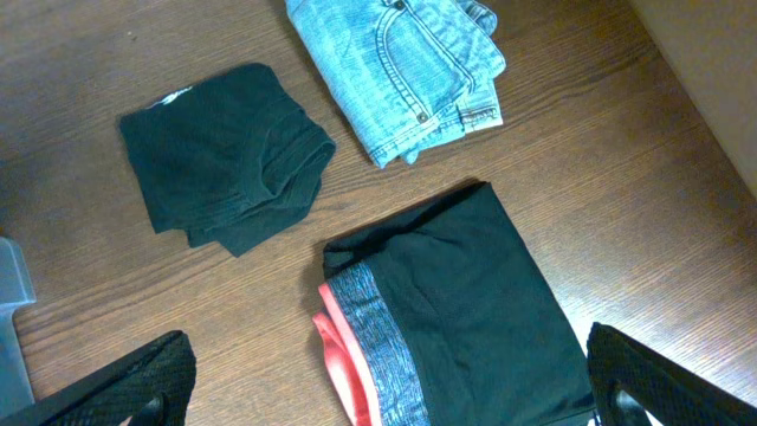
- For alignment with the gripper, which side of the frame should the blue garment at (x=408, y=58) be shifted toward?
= left
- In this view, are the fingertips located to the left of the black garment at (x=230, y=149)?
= Nope
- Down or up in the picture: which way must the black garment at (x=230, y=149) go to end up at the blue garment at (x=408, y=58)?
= up
